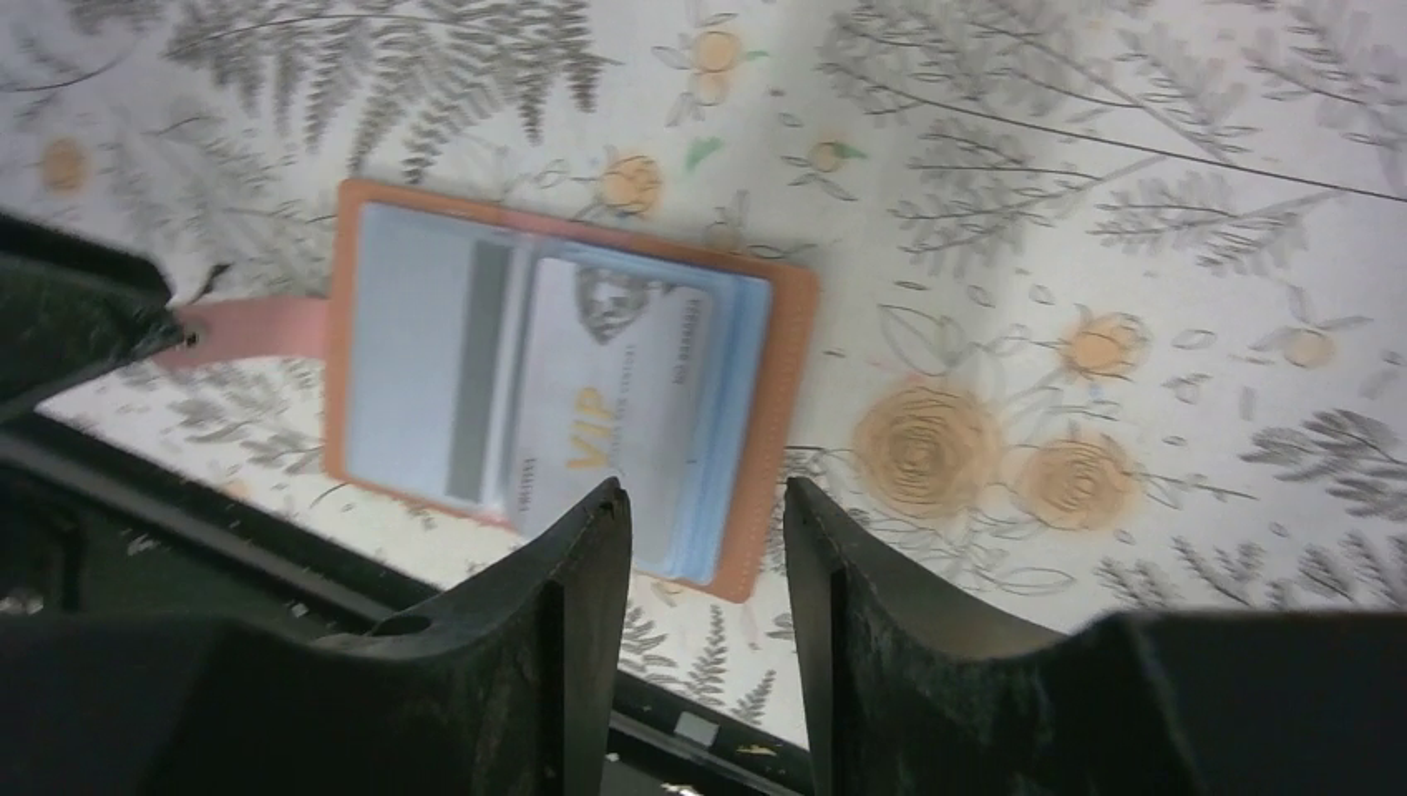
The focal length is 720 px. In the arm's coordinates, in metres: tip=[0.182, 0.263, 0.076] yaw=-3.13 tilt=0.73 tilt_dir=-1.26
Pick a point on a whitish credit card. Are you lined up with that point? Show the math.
Whitish credit card: at (606, 400)
Where the gripper would land, going straight down: (765, 430)
Offset right in the image ≈ -0.049 m
Offset up in the image ≈ 0.008 m
Image right, in the arm's axes = (cos(yaw), sin(yaw)) = (cos(-3.13), sin(-3.13)) = (-1.000, -0.012)
Image up, in the arm's axes = (-sin(yaw), cos(yaw)) = (0.012, -1.000)
Move = offset right · image right + offset up · image up = -0.049 · (-1.000, -0.012) + 0.008 · (0.012, -1.000) = (0.049, -0.007) m
Goal = tip + move = (0.182, 0.263) + (0.049, -0.007) = (0.231, 0.256) m
Distance to move = √(0.049² + (-0.007)²) = 0.049 m
Lined up (within 0.02 m)? 0.049 ≥ 0.02, so no
